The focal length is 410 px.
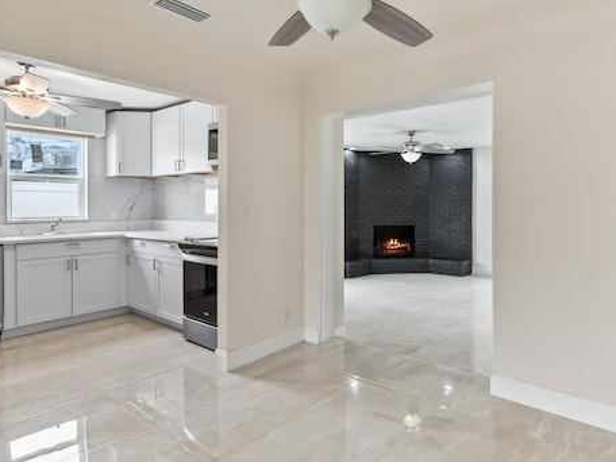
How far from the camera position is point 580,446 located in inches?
83.3

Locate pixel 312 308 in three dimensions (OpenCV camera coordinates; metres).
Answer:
(0.05, 0.71, 3.80)

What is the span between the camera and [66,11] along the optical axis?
228 cm

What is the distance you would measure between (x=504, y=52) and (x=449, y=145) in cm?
485

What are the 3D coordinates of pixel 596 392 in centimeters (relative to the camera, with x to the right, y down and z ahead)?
(165, 92, 230)

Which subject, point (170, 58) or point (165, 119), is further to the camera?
point (165, 119)

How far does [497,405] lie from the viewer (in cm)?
255

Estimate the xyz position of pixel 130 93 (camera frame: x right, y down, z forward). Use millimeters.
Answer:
(-1823, -1421, 4276)

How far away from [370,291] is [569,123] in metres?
4.14

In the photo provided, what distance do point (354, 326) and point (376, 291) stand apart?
1.89 m

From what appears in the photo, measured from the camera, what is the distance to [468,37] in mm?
2616

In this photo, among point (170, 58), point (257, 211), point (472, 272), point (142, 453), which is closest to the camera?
point (142, 453)

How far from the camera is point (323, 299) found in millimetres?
3738

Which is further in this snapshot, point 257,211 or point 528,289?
point 257,211

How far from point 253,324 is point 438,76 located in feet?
7.84

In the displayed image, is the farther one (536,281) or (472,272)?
(472,272)

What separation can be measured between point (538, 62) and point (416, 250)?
19.0 ft

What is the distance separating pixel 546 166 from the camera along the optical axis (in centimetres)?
242

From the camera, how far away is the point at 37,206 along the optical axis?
15.7ft

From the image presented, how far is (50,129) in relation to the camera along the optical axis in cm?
455

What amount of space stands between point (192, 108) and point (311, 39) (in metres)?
2.12

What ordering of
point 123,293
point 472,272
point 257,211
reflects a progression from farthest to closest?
point 472,272, point 123,293, point 257,211

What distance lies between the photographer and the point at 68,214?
5.03 metres
